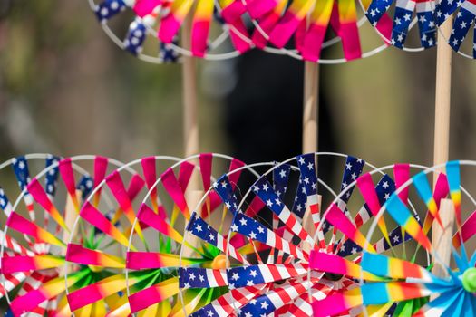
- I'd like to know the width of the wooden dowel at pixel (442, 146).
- 0.9cm
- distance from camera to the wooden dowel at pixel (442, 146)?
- 85.5cm
